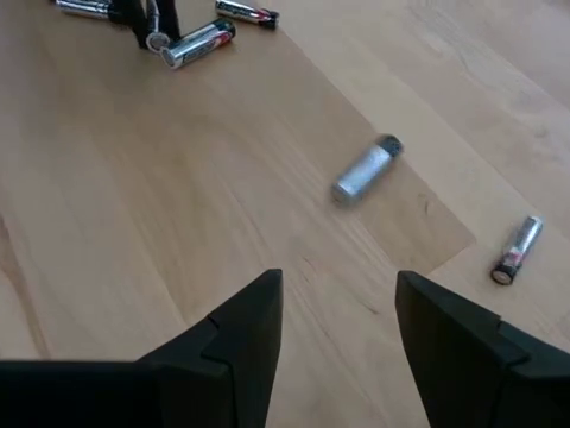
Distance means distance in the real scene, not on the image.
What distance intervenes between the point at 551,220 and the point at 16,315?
0.851 ft

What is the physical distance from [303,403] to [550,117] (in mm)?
246

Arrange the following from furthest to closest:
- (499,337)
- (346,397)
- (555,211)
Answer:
1. (555,211)
2. (346,397)
3. (499,337)

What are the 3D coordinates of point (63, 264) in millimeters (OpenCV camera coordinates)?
(-93, 21, 166)

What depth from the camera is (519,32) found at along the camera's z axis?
0.30 meters

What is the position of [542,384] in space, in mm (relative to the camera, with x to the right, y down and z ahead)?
(34, 23, 49)

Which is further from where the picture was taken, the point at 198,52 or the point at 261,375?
the point at 198,52

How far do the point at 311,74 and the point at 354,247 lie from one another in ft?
0.41

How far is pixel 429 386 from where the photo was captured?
8.3 cm

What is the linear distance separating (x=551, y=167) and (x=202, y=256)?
0.21m

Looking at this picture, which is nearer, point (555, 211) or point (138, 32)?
point (555, 211)

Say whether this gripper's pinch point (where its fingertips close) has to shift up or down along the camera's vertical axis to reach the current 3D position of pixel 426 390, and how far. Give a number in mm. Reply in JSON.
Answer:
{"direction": "down", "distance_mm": 20}

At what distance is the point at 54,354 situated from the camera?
0.15 meters

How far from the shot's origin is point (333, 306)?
16.7cm

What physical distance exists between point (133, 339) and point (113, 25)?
204 millimetres

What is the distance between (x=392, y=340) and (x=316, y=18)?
23.3 centimetres

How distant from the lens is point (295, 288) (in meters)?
0.17

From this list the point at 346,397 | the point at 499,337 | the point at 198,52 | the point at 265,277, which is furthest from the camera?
the point at 198,52

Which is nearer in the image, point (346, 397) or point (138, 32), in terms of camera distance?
point (346, 397)

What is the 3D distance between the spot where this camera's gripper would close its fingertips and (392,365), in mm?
70

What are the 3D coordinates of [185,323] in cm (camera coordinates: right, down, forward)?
(-4.0, 4.4, 15.8)

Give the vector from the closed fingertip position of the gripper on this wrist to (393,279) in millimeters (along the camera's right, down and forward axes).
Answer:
(34, 12, 68)

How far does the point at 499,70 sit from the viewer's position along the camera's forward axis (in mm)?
273

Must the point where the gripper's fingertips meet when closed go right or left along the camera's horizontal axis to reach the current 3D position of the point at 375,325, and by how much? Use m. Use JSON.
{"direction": "right", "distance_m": 0.023}

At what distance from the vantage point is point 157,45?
232mm

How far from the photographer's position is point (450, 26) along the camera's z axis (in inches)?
11.67

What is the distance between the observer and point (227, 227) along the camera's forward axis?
0.18 m
